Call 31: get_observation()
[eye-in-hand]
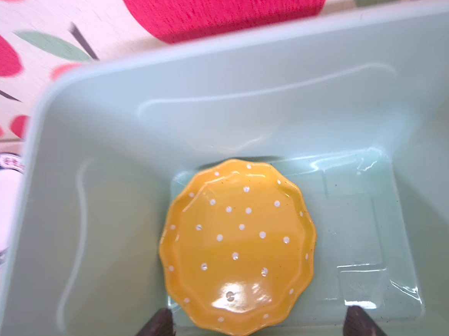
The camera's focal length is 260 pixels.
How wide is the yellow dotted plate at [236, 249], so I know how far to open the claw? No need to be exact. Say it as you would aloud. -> nineteen centimetres
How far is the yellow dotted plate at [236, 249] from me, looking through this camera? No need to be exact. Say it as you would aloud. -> thirty-two centimetres
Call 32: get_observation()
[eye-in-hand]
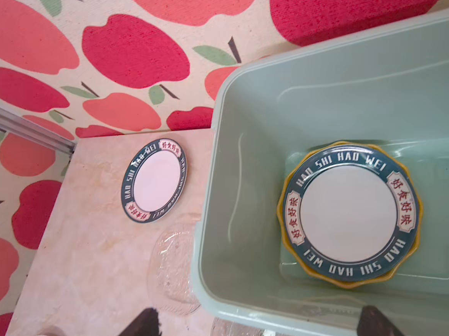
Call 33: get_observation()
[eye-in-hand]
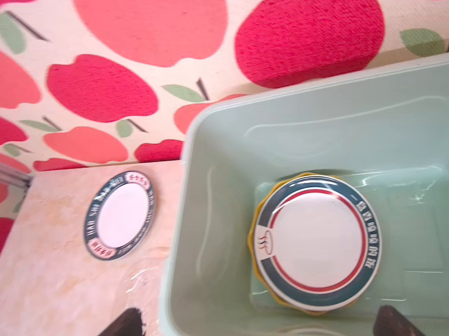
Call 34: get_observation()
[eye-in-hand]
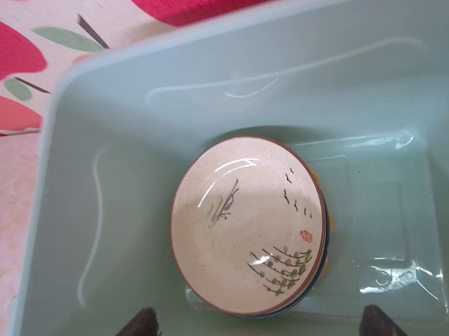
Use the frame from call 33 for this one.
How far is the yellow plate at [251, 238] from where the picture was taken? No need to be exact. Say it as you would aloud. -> forty-two centimetres
